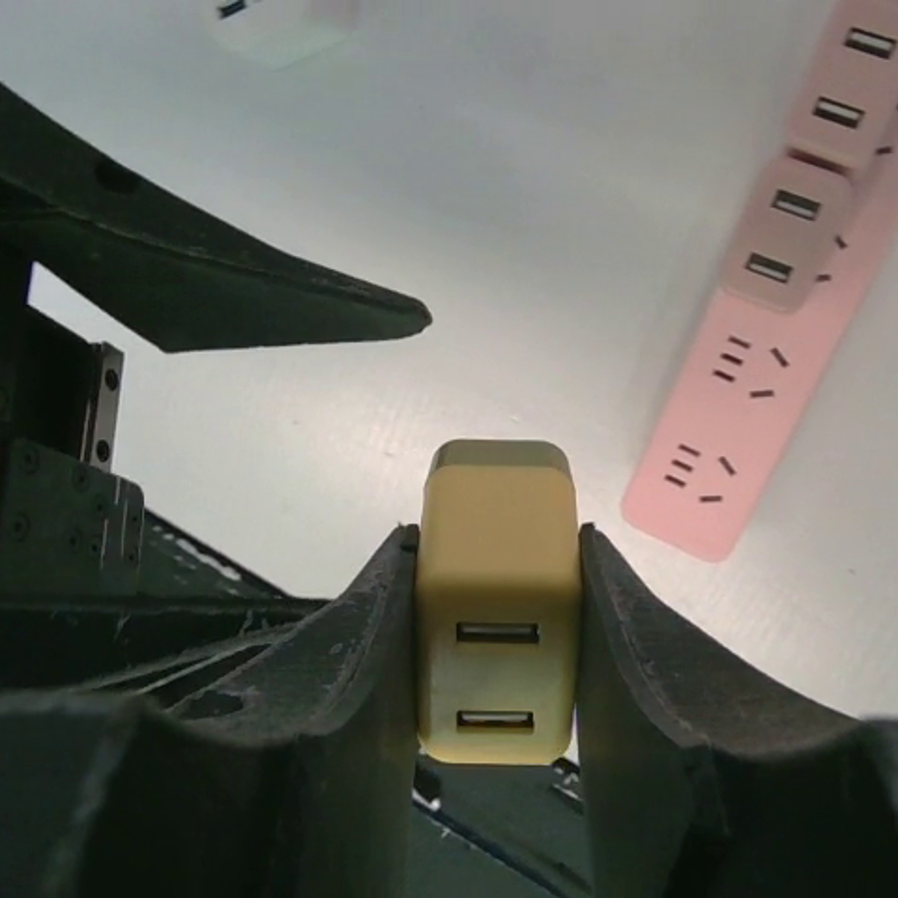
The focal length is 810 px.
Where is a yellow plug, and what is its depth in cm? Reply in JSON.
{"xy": [498, 579], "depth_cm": 12.1}
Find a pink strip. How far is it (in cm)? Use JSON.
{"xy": [730, 421], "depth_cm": 28.3}
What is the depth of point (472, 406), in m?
0.343
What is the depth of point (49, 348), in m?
0.204
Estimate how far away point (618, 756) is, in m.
0.081
